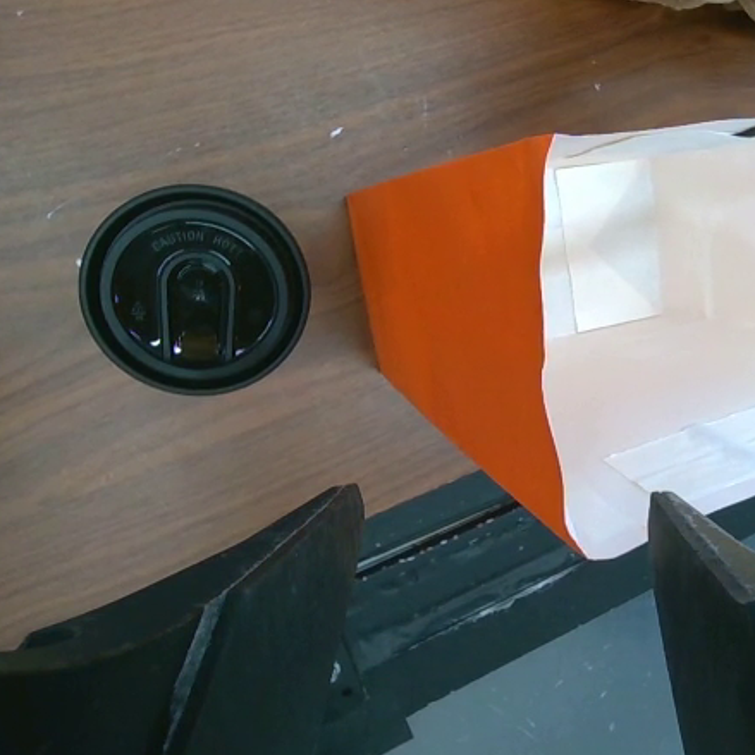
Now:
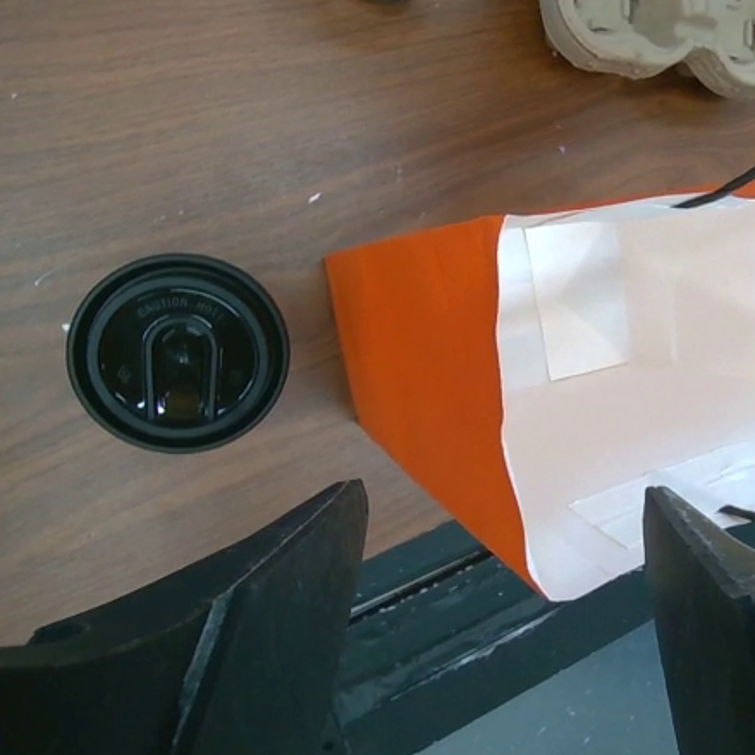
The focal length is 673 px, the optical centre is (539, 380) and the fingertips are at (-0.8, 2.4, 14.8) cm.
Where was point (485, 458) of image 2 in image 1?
[520, 406]
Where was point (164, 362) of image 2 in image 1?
[180, 299]
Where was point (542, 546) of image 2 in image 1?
[578, 501]
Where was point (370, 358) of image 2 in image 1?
[394, 301]
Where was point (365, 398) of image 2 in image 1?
[387, 343]
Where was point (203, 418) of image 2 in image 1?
[221, 359]
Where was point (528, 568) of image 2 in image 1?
[566, 524]
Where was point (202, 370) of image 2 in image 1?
[219, 309]
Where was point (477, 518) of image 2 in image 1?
[508, 470]
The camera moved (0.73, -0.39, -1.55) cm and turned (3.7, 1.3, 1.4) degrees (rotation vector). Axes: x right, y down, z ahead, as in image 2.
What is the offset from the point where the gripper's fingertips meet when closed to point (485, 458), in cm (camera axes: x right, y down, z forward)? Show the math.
In image 1: (520, 406)
Lens distortion: small
Corrected for the turn = (520, 406) rotated by (-3.7, -1.3, -1.4) degrees = (506, 450)
Shift in x = 506 - 485 = 21 px
Pixels from centre = 506 - 539 = -33 px
Depth = (focal length · move right - pixels from centre · move ahead) / shift = (673 · 0.73 - (-33) · (-1.55)) / 21 = (491.29 - 51.15) / 21 = 440.14 / 21 = 21.0 cm
Right of the camera = (x - centre x) · depth / focal length = (485 - 539) · 21.0 / 673 = -1.7 cm
Down from the camera = (y - centre y) · depth / focal length = (458 - 380) · 21.0 / 673 = 2.4 cm
From the fingertips = (right, down, depth) - fingertips = (-1.7, 2.4, 21.0) - (-0.8, 2.4, 14.8) = (-0.9, 0.0, 6.2) cm
Between the fingers? no
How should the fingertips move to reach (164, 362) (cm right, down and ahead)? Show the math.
In image 1: (180, 299)
Lens distortion: small
Corrected for the turn = (180, 299) rotated by (-3.7, -1.3, -1.4) degrees = (161, 351)
Shift in y = 351 - 362 = -11 px
Pixels from centre = 351 - 380 = -29 px
Depth = (focal length · move down - pixels from centre · move ahead) / shift = (673 · (-0.39) - (-29) · (-1.55)) / (-11) = (-262.47 - 44.95) / (-11) = -307.42 / (-11) = 27.9 cm
Right of the camera ≈ -15.7 cm
Down from the camera ≈ -0.8 cm
From the fingertips = (right, down, depth) - fingertips = (-15.7, -0.8, 27.9) - (-0.8, 2.4, 14.8) = (-14.9, -3.2, 13.1) cm
Between the fingers? no
